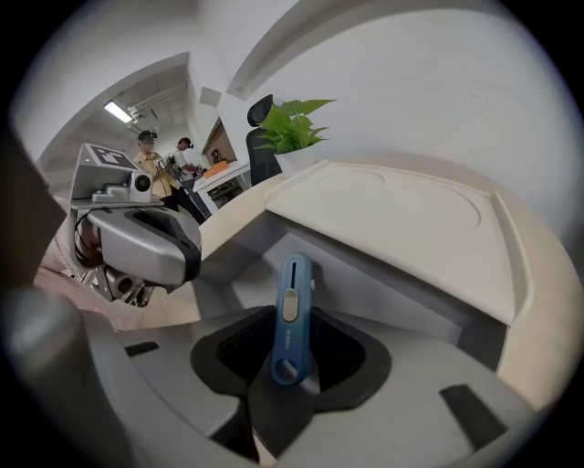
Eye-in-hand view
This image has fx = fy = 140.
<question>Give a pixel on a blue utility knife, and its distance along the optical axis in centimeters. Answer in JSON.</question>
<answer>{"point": [290, 320], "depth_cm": 10}</answer>
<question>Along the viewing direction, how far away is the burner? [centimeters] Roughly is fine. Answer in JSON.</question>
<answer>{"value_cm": null}</answer>
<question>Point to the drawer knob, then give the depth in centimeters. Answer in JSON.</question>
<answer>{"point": null, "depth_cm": null}</answer>
